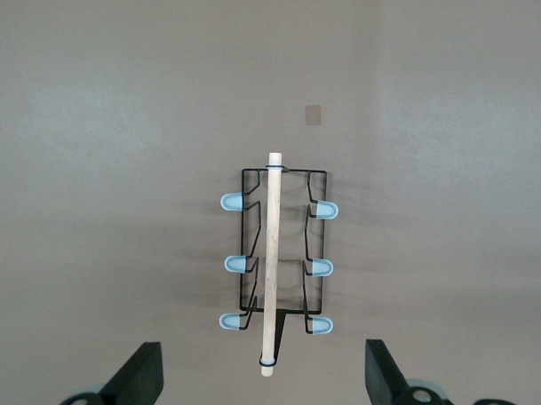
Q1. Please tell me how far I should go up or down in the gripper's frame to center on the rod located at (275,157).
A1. Up 10.7 centimeters.

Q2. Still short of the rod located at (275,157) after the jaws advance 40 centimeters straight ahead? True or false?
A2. False.

